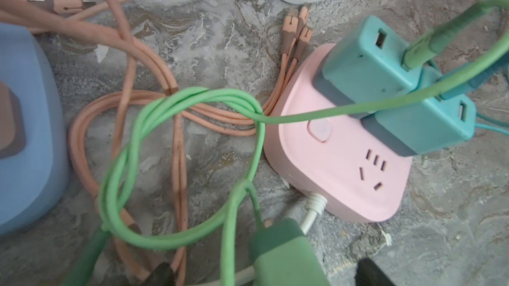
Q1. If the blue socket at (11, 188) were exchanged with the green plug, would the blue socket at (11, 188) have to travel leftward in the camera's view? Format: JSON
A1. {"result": "no"}

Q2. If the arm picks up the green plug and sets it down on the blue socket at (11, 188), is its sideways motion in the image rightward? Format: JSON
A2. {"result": "no"}

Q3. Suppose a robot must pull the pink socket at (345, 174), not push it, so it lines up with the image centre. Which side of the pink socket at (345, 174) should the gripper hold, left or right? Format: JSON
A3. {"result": "left"}

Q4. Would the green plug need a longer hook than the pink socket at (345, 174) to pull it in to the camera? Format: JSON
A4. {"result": "no"}

